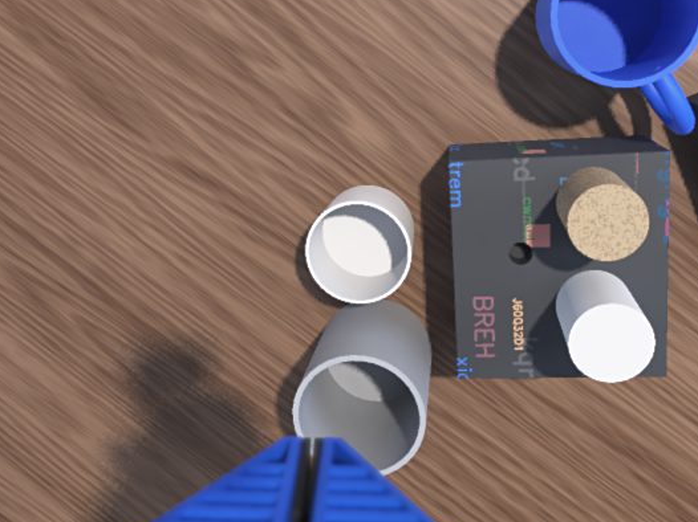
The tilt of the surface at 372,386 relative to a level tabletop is 0 deg.
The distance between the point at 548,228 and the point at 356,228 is 12 centimetres.
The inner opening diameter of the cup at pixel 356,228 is 5 centimetres.
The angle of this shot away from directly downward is 18 deg.
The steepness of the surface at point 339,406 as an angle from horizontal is 90 deg.
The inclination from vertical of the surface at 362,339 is 0 deg.
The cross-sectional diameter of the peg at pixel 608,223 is 4 centimetres.
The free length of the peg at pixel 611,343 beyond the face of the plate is 5 centimetres.
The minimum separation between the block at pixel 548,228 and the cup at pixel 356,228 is 2 centimetres.
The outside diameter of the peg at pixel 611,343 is 4 centimetres.
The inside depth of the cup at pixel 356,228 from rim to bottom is 4 centimetres.
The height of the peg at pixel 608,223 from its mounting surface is 5 centimetres.
